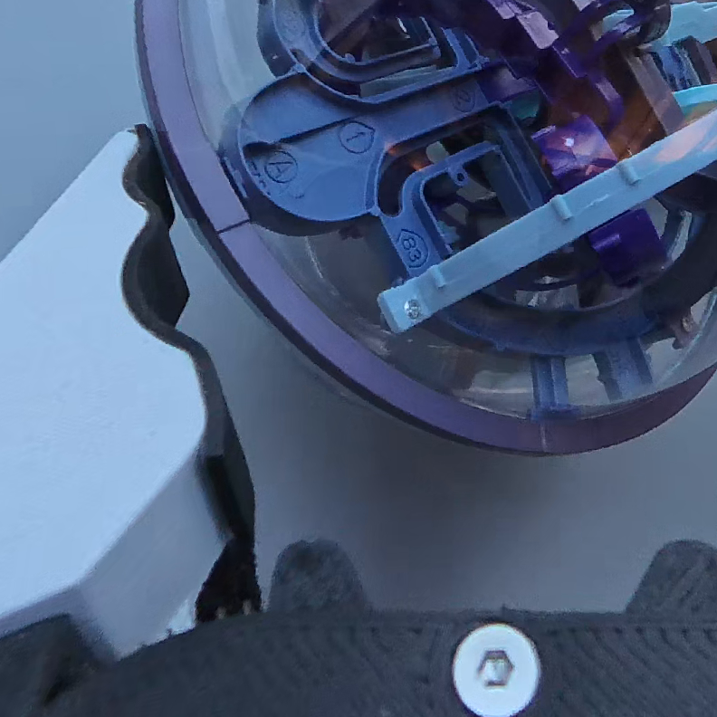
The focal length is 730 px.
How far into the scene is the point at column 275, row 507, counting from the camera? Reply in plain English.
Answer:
The depth is 21.8 cm.
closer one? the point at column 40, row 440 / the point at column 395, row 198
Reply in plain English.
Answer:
The nearer one is the point at column 40, row 440.
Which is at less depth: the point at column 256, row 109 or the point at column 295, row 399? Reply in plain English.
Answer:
The point at column 256, row 109 is the nearer one.
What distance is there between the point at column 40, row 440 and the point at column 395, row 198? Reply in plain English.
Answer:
About 6.0 cm, straight-line.
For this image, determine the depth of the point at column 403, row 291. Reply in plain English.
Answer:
The camera is 11.7 cm from the point at column 403, row 291.
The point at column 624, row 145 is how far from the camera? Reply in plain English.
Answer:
About 10.8 cm.
